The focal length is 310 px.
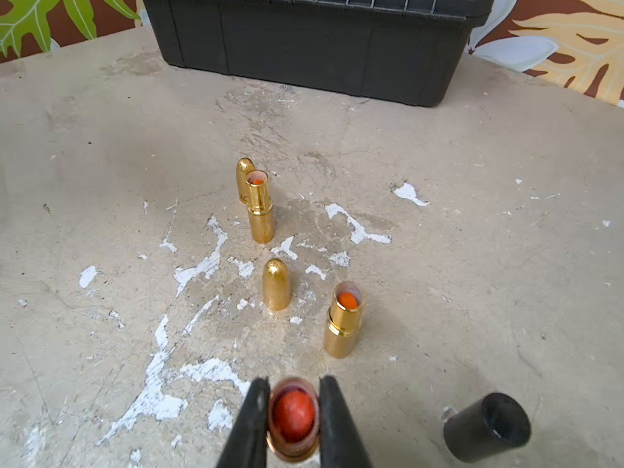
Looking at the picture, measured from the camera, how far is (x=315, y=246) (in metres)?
0.255

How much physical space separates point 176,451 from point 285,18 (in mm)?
383

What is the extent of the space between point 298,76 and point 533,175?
0.283 m

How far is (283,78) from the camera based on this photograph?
40.7 centimetres

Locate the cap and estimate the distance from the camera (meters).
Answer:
[486, 427], 0.148 meters

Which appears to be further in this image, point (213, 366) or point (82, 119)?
point (82, 119)

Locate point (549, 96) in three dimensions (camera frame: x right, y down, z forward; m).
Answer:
(0.307, -0.168, 0.424)

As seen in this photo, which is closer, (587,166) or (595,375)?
(595,375)

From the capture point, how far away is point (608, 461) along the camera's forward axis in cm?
18.2

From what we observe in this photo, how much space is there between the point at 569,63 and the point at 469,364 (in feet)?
1.568

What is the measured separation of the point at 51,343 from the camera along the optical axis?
19.5 centimetres

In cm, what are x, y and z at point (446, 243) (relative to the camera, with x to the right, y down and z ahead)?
(10.8, 0.7, 26.4)

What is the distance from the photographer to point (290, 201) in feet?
0.932

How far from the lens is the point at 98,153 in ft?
1.020

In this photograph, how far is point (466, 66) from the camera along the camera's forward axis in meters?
0.472

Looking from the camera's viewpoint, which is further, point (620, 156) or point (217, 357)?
point (620, 156)

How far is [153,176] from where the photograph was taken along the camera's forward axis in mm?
294

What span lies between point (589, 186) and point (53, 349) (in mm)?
461
